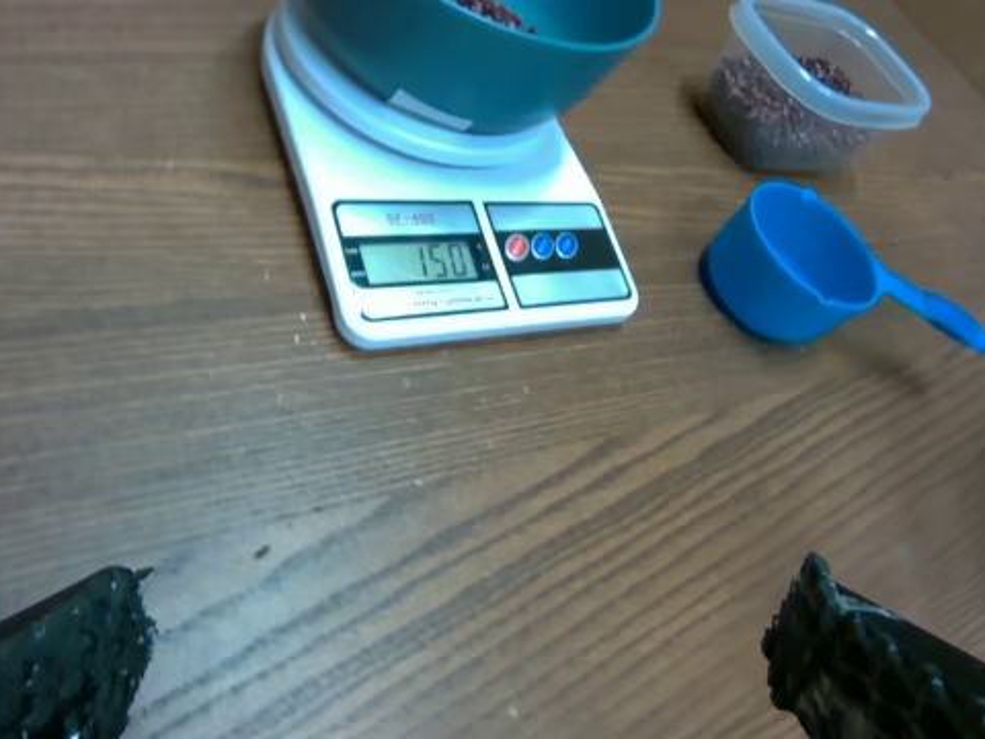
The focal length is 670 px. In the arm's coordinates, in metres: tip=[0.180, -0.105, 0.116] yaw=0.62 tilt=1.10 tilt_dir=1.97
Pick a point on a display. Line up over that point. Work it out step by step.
Display: at (415, 259)
Where the gripper would land: (299, 713)
Gap right in the picture: about 0.020 m
Gap up in the picture: about 0.170 m
Picture right, in the arm's axes = (cos(yaw), sin(yaw)) = (cos(0.62), sin(0.62)) = (0.814, 0.581)
Picture up, in the arm's axes = (-sin(yaw), cos(yaw)) = (-0.581, 0.814)
Move = gap right * picture right + gap up * picture up = 0.020 * (0.814, 0.581) + 0.170 * (-0.581, 0.814) = (-0.082, 0.150) m
Goal = tip + move = (0.180, -0.105) + (-0.082, 0.150) = (0.098, 0.045) m
Length of the move = sqrt((-0.082)^2 + 0.150^2) = 0.171 m
Lined up to begin with (within 0.02 m)? 0.171 >= 0.02, so no
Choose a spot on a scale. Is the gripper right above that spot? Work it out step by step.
Scale: at (468, 253)
Where the gripper would land: (299, 713)
Gap right in the picture: about 0.044 m
Gap up in the picture: about 0.182 m
Picture right, in the arm's axes = (cos(yaw), sin(yaw)) = (cos(0.62), sin(0.62)) = (0.814, 0.581)
Picture up, in the arm's axes = (-sin(yaw), cos(yaw)) = (-0.581, 0.814)
Move = gap right * picture right + gap up * picture up = 0.044 * (0.814, 0.581) + 0.182 * (-0.581, 0.814) = (-0.070, 0.174) m
Goal = tip + move = (0.180, -0.105) + (-0.070, 0.174) = (0.110, 0.069) m
Length of the move = sqrt((-0.070)^2 + 0.174^2) = 0.188 m
Lined up (within 0.02 m)? 0.188 >= 0.02, so no
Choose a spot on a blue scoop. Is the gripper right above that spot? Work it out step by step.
Blue scoop: at (789, 286)
Where the gripper would land: (299, 713)
Gap right in the picture: about 0.208 m
Gap up in the picture: about 0.198 m
Picture right, in the arm's axes = (cos(yaw), sin(yaw)) = (cos(0.62), sin(0.62)) = (0.814, 0.581)
Picture up, in the arm's axes = (-sin(yaw), cos(yaw)) = (-0.581, 0.814)
Move = gap right * picture right + gap up * picture up = 0.208 * (0.814, 0.581) + 0.198 * (-0.581, 0.814) = (0.054, 0.282) m
Goal = tip + move = (0.180, -0.105) + (0.054, 0.282) = (0.234, 0.177) m
Length of the move = sqrt(0.054^2 + 0.282^2) = 0.287 m
Lined up (within 0.02 m)? 0.287 >= 0.02, so no
